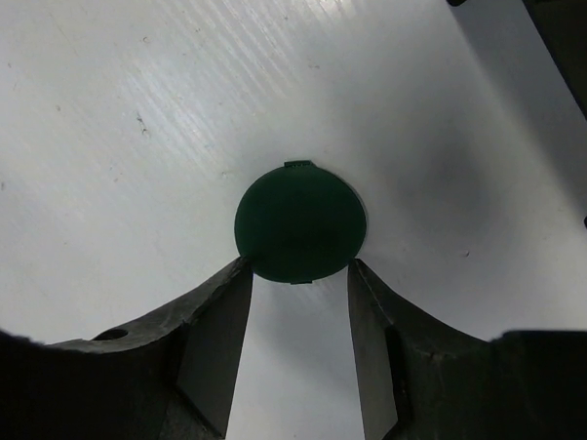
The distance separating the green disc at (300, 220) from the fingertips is 19 mm.
